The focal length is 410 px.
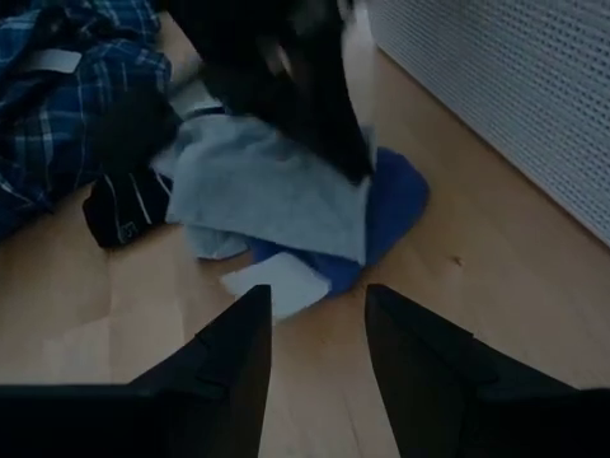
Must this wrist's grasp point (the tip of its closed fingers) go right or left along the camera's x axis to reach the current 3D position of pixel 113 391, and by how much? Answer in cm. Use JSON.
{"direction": "left", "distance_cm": 2.0}

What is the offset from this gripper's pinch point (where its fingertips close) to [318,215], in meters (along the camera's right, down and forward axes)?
(0.003, -0.026, 0.104)

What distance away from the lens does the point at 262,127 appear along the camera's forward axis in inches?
8.81

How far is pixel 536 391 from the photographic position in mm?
57

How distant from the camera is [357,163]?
20.8cm

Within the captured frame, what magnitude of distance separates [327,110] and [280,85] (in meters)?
0.026

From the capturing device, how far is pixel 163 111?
0.170 metres

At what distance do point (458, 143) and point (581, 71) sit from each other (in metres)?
0.093

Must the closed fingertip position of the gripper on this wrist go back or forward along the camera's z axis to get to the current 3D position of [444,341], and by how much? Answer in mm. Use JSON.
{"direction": "back", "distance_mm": 36}

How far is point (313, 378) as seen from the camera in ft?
0.611

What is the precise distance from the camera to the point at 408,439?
0.265ft

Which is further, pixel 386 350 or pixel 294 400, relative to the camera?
pixel 294 400

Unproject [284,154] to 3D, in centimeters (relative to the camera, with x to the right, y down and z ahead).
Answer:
(-1.2, -4.0, 22.1)

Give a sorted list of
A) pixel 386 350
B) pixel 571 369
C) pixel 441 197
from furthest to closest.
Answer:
pixel 441 197 > pixel 571 369 > pixel 386 350

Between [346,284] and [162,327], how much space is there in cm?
10.1

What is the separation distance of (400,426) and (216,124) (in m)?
0.182

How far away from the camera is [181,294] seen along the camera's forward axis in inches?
8.99

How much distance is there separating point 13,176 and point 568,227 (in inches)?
12.72

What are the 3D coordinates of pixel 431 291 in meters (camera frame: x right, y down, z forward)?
(0.060, 0.030, 0.203)

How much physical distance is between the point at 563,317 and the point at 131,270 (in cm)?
22.7

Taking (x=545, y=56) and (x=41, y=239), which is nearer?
(x=545, y=56)

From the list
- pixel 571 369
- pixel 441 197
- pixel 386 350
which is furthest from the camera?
pixel 441 197

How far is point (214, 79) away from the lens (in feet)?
0.591

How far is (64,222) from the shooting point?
0.286 m

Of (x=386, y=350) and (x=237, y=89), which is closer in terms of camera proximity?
(x=386, y=350)

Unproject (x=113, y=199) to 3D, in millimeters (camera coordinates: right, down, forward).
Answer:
(-130, -20, 271)

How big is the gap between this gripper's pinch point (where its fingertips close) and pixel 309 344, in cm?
9.5
